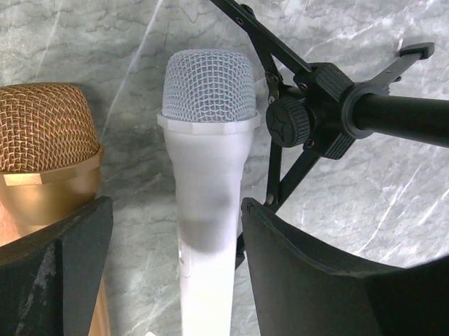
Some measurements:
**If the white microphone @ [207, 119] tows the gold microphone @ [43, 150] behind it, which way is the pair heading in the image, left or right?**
Right

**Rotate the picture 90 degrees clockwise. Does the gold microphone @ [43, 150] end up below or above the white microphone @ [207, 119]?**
Above

